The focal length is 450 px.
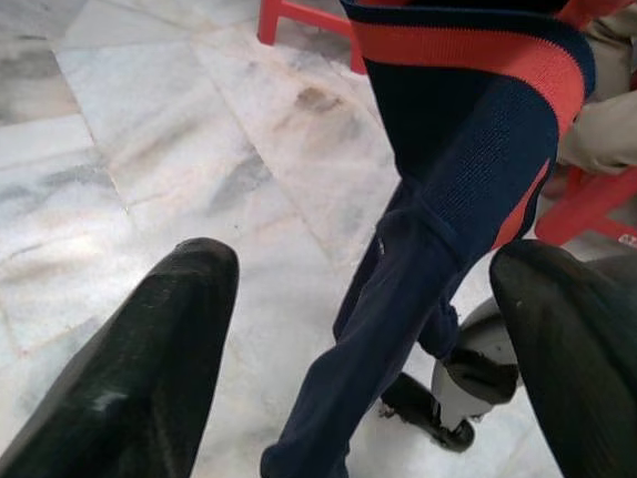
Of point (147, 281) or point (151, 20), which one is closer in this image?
point (147, 281)

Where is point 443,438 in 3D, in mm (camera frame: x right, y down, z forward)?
(208, 333, 735)

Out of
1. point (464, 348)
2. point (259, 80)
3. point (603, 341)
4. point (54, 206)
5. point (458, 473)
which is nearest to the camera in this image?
point (603, 341)

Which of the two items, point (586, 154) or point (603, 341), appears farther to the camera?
point (586, 154)

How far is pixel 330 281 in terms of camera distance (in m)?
0.907

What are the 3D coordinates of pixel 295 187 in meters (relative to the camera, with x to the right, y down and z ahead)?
(-0.049, -0.113, 0.994)

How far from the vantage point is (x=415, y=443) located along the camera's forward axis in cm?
75.1

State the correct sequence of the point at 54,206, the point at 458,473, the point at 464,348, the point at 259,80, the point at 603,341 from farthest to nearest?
the point at 259,80, the point at 54,206, the point at 458,473, the point at 464,348, the point at 603,341

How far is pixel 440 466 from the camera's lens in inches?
29.03

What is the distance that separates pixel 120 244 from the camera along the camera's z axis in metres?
0.886

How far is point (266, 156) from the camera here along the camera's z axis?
1.019m

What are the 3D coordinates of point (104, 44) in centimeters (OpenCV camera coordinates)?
(-52.6, -47.9, 111.0)

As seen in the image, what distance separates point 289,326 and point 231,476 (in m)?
0.264

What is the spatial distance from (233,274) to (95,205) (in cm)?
93.2

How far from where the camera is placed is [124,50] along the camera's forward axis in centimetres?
110.8

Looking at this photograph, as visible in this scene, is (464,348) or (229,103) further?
(229,103)

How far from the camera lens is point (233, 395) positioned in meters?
0.781

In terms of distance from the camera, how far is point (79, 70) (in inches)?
41.96

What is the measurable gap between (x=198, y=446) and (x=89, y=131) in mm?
1067

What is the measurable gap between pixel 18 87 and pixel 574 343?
49.44 inches

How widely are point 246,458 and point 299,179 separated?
0.568m

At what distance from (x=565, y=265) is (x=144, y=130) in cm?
104.9

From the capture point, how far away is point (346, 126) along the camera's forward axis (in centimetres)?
110.1
